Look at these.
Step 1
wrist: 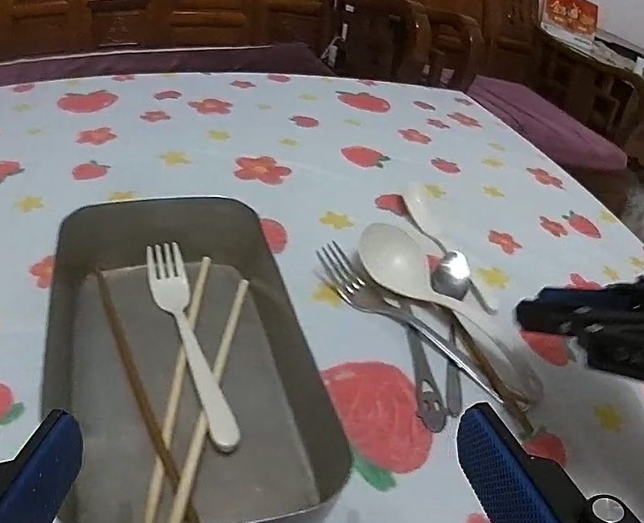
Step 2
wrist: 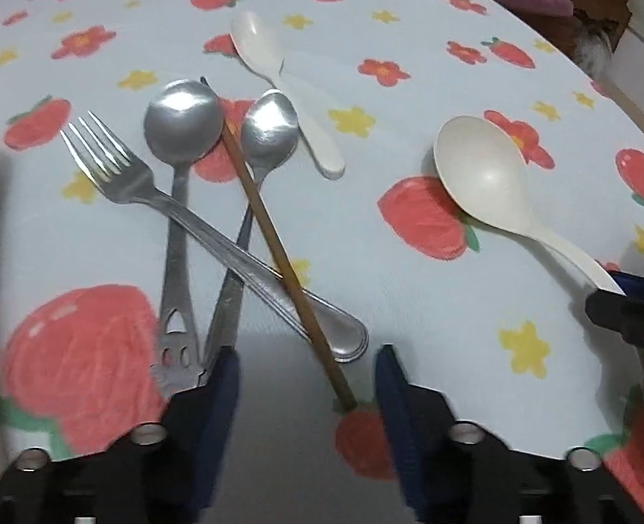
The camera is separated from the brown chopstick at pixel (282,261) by 0.163 m.
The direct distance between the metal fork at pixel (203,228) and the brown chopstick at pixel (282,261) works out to 0.038 m.
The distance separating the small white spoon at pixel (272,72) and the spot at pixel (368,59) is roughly 0.073 m.
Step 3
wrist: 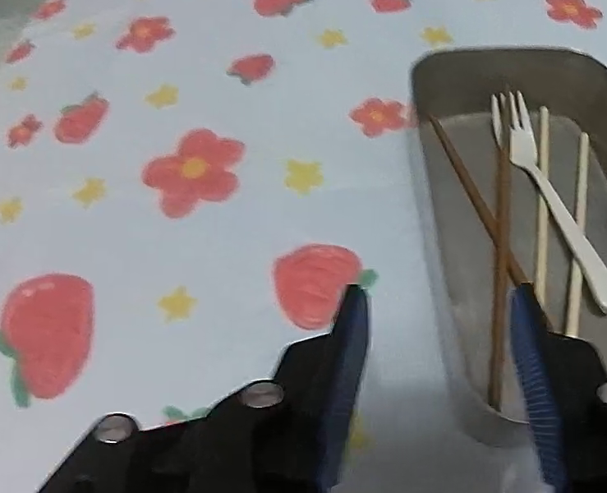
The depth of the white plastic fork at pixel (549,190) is 0.254 m.
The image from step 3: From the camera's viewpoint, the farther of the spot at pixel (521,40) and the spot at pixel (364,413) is the spot at pixel (521,40).
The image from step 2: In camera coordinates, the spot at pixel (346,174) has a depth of 0.199 m.
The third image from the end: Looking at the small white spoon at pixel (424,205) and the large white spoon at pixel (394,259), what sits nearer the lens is the large white spoon.
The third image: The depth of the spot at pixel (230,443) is 0.076 m.
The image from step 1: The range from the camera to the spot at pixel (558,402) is 0.290 m.
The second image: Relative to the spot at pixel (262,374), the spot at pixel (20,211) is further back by 0.023 m.
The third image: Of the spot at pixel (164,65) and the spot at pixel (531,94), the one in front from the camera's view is the spot at pixel (531,94).
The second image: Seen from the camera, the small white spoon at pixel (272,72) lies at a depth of 0.238 m.
